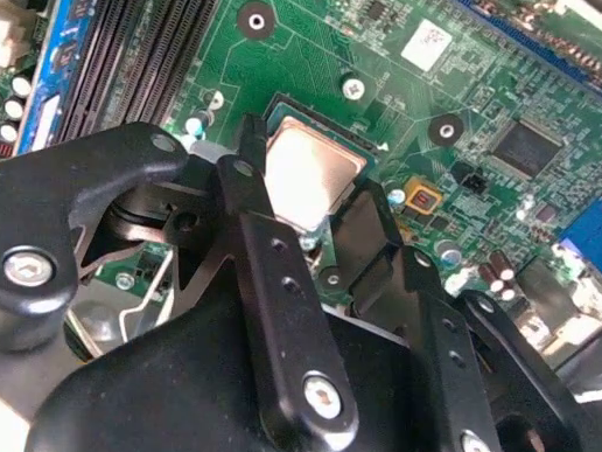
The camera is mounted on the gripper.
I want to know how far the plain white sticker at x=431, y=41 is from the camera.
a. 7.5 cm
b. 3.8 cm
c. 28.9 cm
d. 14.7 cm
d
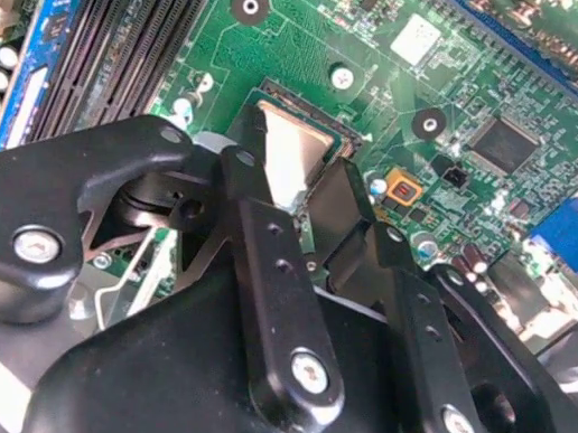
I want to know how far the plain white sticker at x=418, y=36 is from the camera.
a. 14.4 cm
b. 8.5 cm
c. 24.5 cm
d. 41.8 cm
a
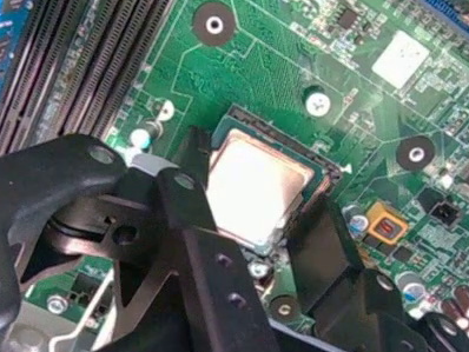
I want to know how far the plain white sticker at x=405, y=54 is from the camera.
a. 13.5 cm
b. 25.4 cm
a
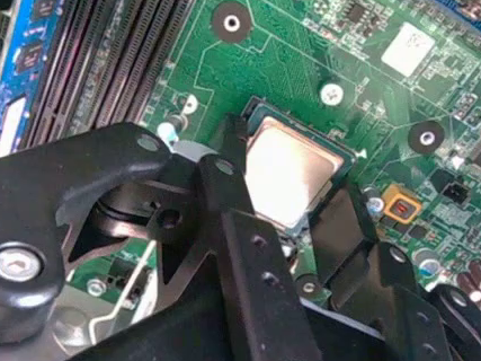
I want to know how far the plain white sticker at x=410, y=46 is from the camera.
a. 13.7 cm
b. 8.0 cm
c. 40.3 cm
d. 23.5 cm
a
